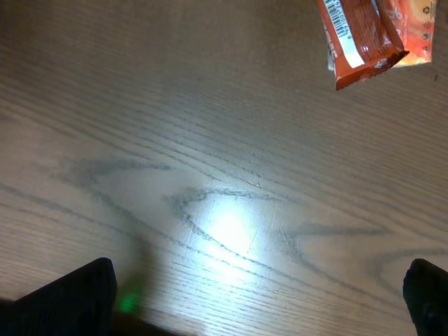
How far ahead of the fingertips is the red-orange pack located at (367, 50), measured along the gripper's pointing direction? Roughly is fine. 14 centimetres
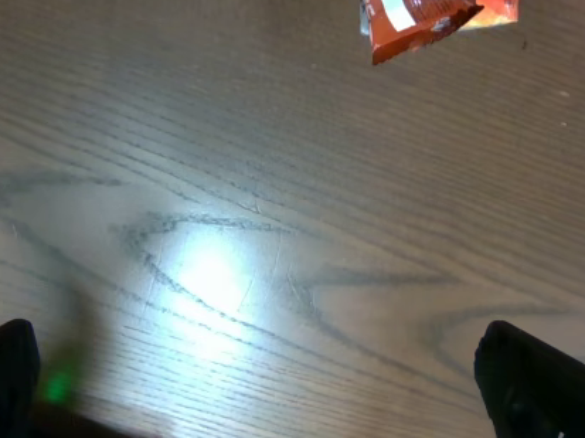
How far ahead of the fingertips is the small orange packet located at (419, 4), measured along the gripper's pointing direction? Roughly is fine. 14 centimetres
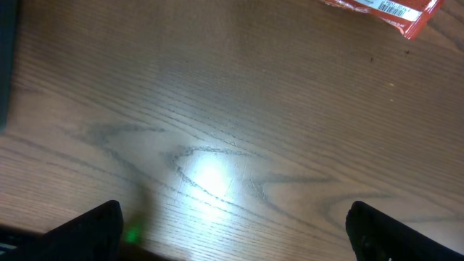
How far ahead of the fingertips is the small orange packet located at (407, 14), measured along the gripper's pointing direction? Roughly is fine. 17 centimetres
